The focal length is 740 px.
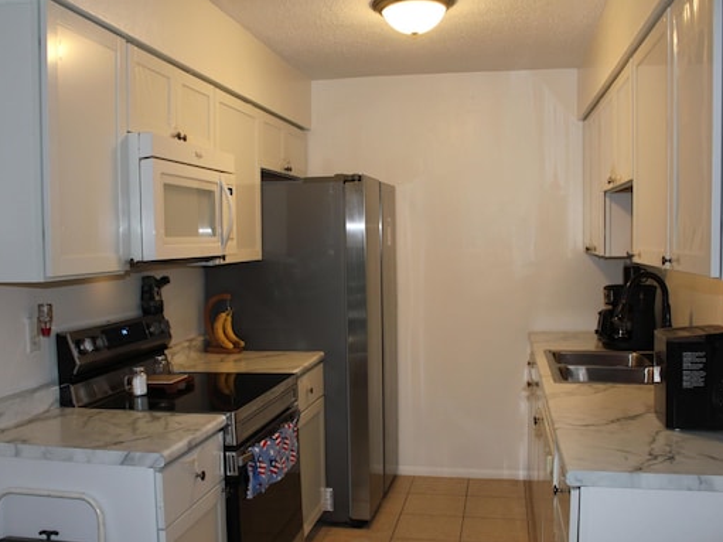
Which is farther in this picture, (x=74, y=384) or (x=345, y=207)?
(x=345, y=207)

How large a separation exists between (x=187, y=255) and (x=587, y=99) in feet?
7.56

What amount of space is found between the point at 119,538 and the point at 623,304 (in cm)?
250

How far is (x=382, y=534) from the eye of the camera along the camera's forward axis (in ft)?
12.1

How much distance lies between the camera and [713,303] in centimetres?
279

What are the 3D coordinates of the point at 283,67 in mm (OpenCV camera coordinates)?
(-426, -1113, 4039)

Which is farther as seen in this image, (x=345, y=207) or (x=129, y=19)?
(x=345, y=207)

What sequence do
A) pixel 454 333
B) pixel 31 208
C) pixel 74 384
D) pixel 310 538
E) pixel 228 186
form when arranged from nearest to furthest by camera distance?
pixel 31 208 < pixel 74 384 < pixel 228 186 < pixel 310 538 < pixel 454 333

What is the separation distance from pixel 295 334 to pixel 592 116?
76.6 inches

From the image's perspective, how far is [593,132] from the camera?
3.89m

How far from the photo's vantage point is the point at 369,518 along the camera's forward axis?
381 cm

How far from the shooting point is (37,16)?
2.02 m

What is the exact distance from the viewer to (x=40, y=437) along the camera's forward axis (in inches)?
85.3

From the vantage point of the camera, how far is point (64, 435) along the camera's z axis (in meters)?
2.20

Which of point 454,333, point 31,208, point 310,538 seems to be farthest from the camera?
point 454,333

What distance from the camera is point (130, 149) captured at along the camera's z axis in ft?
7.95

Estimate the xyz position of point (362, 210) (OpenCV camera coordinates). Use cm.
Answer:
(1, -30, 370)

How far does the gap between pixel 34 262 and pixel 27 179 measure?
9.3 inches

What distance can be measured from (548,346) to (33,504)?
261 centimetres

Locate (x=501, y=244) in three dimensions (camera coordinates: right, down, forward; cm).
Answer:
(84, -16, 445)

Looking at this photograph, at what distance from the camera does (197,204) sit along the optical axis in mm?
2786

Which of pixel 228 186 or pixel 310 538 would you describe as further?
pixel 310 538

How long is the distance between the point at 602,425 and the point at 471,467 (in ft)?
7.84
